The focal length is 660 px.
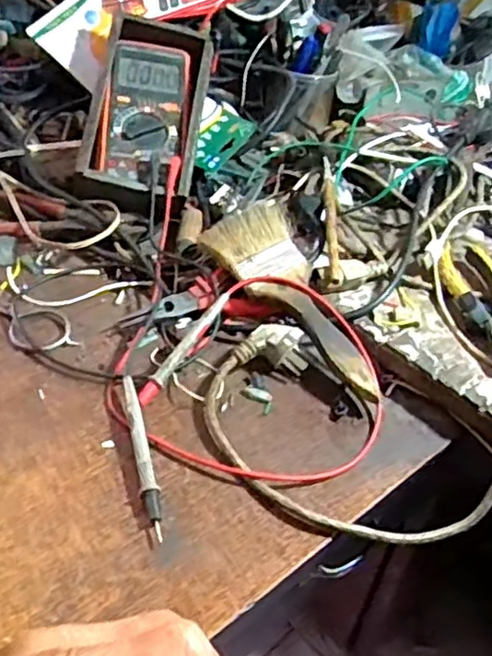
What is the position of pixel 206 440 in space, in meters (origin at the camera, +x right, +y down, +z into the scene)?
(-0.027, 0.077, 0.466)

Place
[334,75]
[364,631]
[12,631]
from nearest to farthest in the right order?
[12,631], [334,75], [364,631]

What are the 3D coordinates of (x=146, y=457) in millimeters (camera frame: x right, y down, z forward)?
(-64, 82, 432)

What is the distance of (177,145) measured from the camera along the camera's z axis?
65.5cm

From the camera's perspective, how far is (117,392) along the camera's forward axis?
483 millimetres

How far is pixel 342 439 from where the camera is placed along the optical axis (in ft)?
1.589

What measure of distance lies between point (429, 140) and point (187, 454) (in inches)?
18.74

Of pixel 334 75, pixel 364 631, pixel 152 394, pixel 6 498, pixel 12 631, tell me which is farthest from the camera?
pixel 364 631

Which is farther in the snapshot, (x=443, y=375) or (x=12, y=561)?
(x=443, y=375)

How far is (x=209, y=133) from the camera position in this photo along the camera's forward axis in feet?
2.354

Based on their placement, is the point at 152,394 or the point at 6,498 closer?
the point at 6,498

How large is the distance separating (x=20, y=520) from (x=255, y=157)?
0.518 m

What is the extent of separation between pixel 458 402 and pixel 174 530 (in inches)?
9.09

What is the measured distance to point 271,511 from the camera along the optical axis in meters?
0.430

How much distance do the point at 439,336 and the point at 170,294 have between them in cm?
22.3

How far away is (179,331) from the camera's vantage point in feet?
1.749

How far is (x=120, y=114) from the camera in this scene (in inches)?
25.46

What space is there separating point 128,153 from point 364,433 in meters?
0.349

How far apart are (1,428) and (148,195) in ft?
0.851

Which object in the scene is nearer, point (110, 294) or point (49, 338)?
point (49, 338)

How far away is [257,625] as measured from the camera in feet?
3.971

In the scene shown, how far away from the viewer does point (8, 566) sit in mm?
378

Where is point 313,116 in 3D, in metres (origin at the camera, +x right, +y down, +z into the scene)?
(0.086, -0.270, 0.831)
